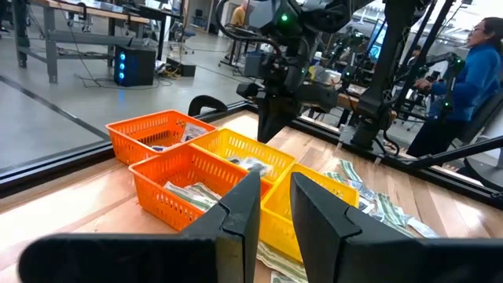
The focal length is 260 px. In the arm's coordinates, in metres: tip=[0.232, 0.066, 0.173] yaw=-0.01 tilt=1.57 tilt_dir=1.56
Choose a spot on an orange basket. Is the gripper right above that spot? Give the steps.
Orange basket: pixel (156, 129)
Where the gripper would land: below the image
Offset right in the image ≈ -0.168 m
Offset up in the image ≈ 0.356 m
Image right, in the arm's axes = (cos(yaw), sin(yaw)) = (cos(-0.01), sin(-0.01)) = (1.000, -0.010)
Image up, in the arm's axes = (-sin(yaw), cos(yaw)) = (0.010, 1.000)
Move = offset right * image right + offset up * image up = -0.168 * (1.000, -0.010) + 0.356 * (0.010, 1.000) = (-0.164, 0.358) m
Goal = tip + move = (0.232, 0.066) + (-0.164, 0.358) = (0.068, 0.424) m
Length of the move = sqrt((-0.164)^2 + 0.358^2) = 0.394 m
Lined up (within 0.02 m)? 0.394 >= 0.02, so no
